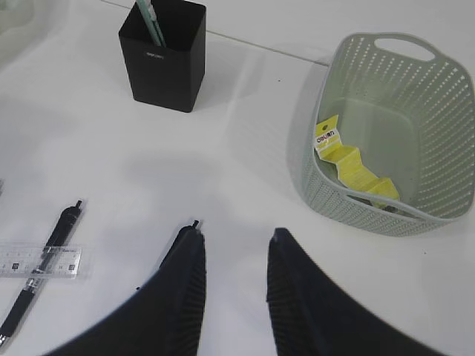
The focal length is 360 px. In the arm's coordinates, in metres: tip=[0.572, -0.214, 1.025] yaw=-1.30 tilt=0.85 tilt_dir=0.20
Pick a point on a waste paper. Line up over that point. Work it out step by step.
Waste paper: at (354, 165)
Where the gripper would land: (212, 296)
Error right in the picture ≈ 0.162 m
Error up in the picture ≈ 0.141 m
Picture right, in the arm's axes = (cos(yaw), sin(yaw)) = (cos(-1.30), sin(-1.30)) = (0.267, -0.964)
Picture up, in the arm's axes = (-sin(yaw), cos(yaw)) = (0.964, 0.267)
Move = error right · picture right + error up · picture up = 0.162 · (0.267, -0.964) + 0.141 · (0.964, 0.267) = (0.179, -0.119) m
New position = tip + move = (0.572, -0.214) + (0.179, -0.119) = (0.751, -0.333) m
Length of the move = √(0.179² + (-0.119)²) = 0.215 m
Already lined up (within 0.02 m)? 0.215 ≥ 0.02, so no
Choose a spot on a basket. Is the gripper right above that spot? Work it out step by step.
Basket: at (371, 216)
Where the gripper would land: (212, 296)
Error right in the picture ≈ 0.145 m
Error up in the picture ≈ 0.065 m
Picture right, in the arm's axes = (cos(yaw), sin(yaw)) = (cos(-1.30), sin(-1.30)) = (0.267, -0.964)
Picture up, in the arm's axes = (-sin(yaw), cos(yaw)) = (0.964, 0.267)
Move = error right · picture right + error up · picture up = 0.145 · (0.267, -0.964) + 0.065 · (0.964, 0.267) = (0.101, -0.122) m
New position = tip + move = (0.572, -0.214) + (0.101, -0.122) = (0.673, -0.336) m
Length of the move = √(0.101² + (-0.122)²) = 0.158 m
Lined up (within 0.02 m)? 0.158 ≥ 0.02, so no
